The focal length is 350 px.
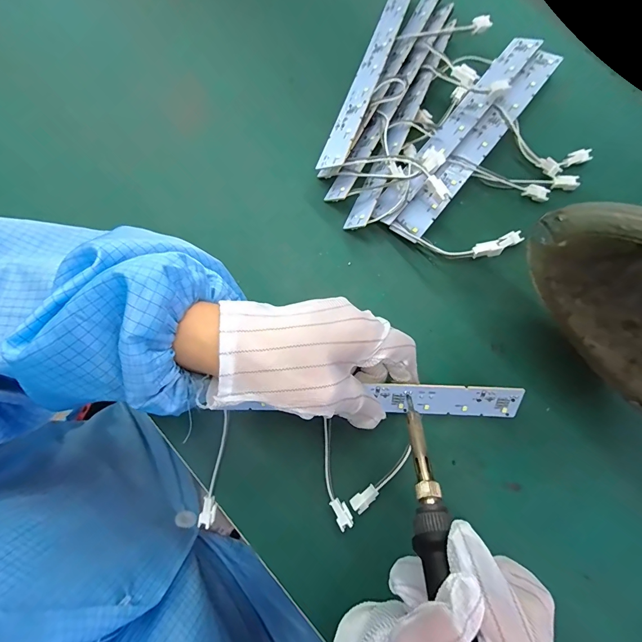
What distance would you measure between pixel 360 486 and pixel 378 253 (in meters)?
0.170

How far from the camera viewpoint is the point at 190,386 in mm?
205

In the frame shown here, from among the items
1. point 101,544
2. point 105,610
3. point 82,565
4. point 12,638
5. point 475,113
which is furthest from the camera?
point 475,113

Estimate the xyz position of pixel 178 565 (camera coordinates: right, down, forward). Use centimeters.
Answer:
(-11.0, 18.8, 27.3)

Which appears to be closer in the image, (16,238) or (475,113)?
(16,238)

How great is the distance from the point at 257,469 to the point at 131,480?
182 mm

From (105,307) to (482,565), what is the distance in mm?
199

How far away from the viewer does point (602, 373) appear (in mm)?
240

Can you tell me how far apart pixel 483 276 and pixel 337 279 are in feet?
0.359

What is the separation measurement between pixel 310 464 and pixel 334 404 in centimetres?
8.0

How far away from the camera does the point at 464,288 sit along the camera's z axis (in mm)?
265

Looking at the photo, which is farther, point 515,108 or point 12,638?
point 515,108

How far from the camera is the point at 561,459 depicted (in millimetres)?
246

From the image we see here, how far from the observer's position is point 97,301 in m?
0.165

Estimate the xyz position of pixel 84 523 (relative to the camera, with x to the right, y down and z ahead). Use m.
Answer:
(-0.169, 0.145, 0.254)

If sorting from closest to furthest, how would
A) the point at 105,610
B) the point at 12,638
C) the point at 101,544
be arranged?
the point at 12,638
the point at 105,610
the point at 101,544

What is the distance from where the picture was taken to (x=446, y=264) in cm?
27.1

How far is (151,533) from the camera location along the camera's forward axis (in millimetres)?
288

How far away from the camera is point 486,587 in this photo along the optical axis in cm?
13.8

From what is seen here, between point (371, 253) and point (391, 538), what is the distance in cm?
19.7

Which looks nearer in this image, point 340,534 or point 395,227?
point 340,534

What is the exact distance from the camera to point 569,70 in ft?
1.411

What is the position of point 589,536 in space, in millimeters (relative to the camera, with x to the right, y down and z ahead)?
(178, 143, 235)
